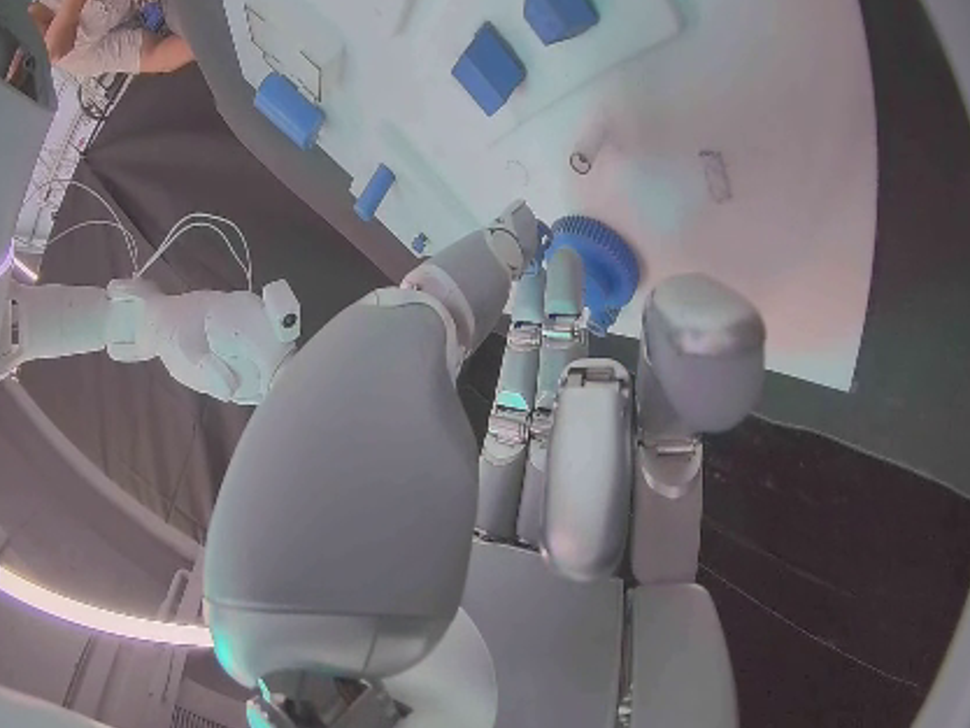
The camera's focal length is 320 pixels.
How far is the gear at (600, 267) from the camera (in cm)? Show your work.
Actual span ≈ 5.2 cm
Opposite edges: (571, 217), (622, 305)
Span in the image = √((622 - 571)² + (305 - 217)²) = 102 px
Depth = focal length · actual span / span in the image = 320 · 5.2 / 102 = 16.3 cm
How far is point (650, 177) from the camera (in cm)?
11.1
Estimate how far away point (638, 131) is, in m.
0.10
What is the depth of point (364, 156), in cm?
27.3
